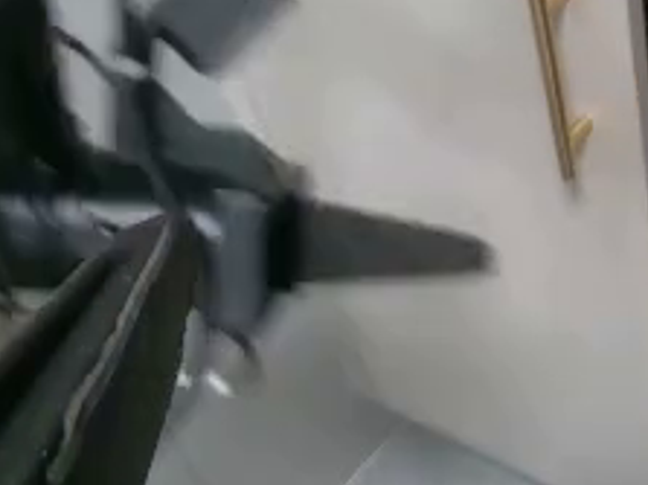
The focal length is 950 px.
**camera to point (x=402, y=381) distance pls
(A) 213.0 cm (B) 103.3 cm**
(B)

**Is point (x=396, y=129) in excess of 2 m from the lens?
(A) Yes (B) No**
(B)

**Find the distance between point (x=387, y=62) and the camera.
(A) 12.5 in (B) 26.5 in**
(B)

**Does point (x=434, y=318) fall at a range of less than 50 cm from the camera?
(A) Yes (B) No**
(B)

